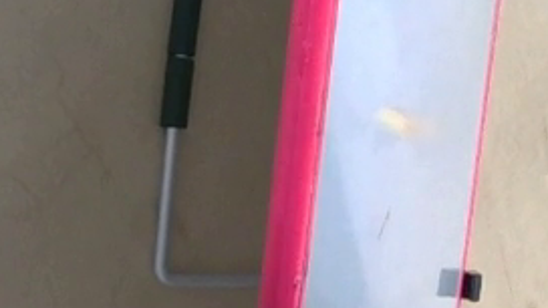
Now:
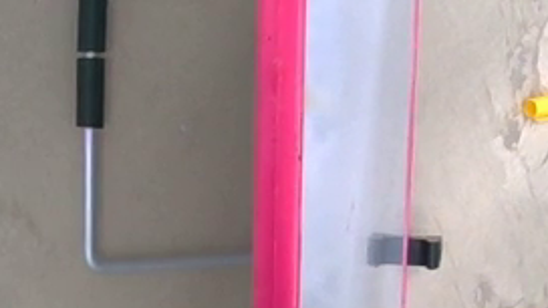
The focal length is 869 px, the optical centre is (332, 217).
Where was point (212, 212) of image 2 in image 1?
hidden
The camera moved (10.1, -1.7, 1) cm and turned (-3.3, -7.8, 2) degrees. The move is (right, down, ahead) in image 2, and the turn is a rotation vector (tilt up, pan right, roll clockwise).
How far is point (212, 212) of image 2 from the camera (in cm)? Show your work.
Match in image 1: hidden, so can't triangulate
Depth by eye ≈ 36.9 cm
